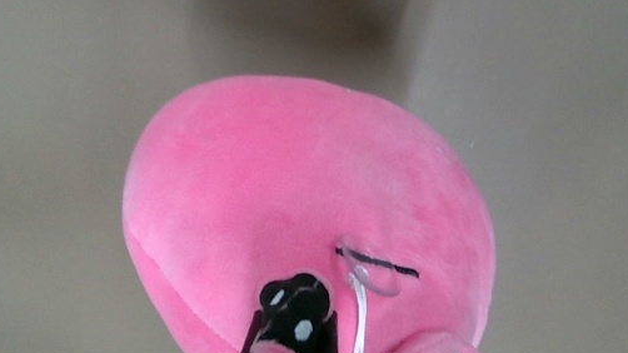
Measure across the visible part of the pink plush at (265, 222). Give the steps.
True span: about 15.1 cm
Endpoints: (124, 204), (493, 253)
Apparent span = sqrt((493 - 124)^2 + (253 - 204)^2) = 372 px
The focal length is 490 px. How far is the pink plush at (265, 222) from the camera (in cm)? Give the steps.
Depth = focal length * true span / apparent span = 490 * 15.1 / 372 = 19.9 cm
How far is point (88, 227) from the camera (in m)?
0.524
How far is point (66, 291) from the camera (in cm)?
55.4
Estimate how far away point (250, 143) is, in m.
0.200
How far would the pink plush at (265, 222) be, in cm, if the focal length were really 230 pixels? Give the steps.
Depth = focal length * true span / apparent span = 230 * 15.1 / 372 = 9.3 cm
